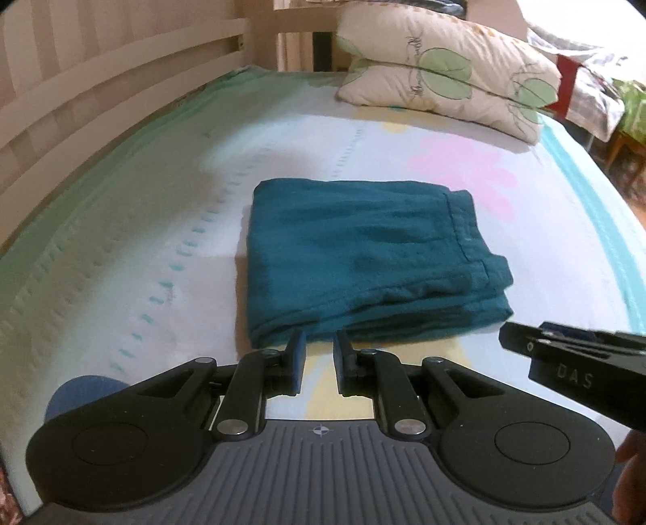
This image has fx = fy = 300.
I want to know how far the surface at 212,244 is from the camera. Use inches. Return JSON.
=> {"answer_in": 14.9}
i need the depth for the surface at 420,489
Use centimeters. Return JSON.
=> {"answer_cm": 4.1}
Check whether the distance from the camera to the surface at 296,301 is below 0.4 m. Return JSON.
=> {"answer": true}
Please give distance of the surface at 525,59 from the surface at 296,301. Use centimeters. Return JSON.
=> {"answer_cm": 74.5}
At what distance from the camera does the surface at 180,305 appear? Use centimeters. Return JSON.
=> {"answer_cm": 31.7}
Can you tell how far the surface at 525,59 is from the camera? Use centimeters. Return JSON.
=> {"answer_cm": 45.0}
